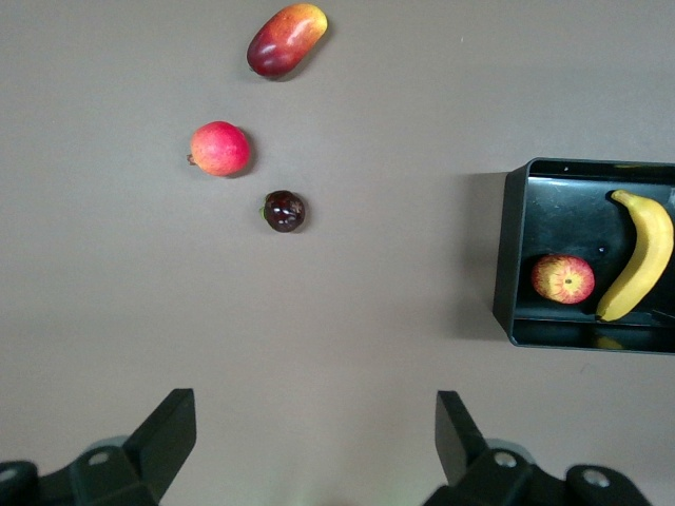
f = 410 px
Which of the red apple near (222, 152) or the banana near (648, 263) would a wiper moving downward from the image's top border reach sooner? The red apple
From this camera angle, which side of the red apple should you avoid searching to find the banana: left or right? Left
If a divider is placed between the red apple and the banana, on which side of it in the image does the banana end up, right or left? Right
